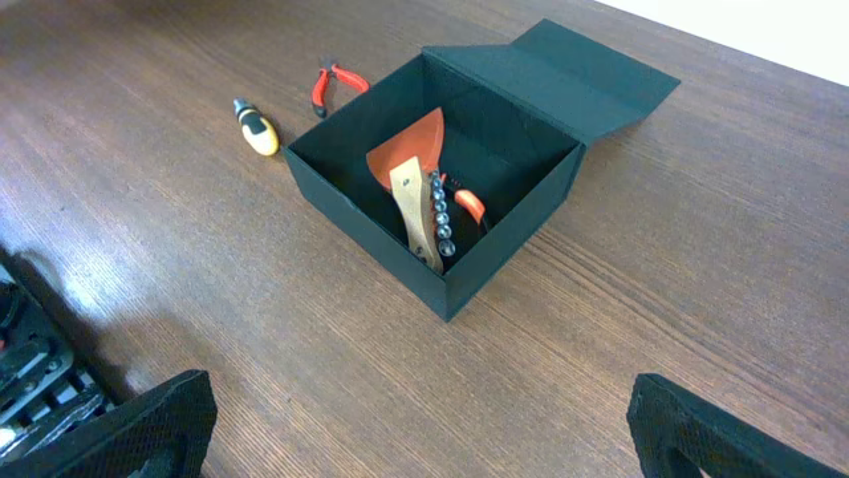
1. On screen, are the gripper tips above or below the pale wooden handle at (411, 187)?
The gripper tips appear below the pale wooden handle at (411, 187) in the 2D image.
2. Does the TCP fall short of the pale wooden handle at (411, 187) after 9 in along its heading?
Yes.
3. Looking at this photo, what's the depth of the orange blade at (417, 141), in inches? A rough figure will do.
Somewhere near 17 in.
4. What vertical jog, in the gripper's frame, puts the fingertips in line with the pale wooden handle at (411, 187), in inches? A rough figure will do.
Go 2 in down.
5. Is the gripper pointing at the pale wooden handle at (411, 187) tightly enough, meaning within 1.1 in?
No.
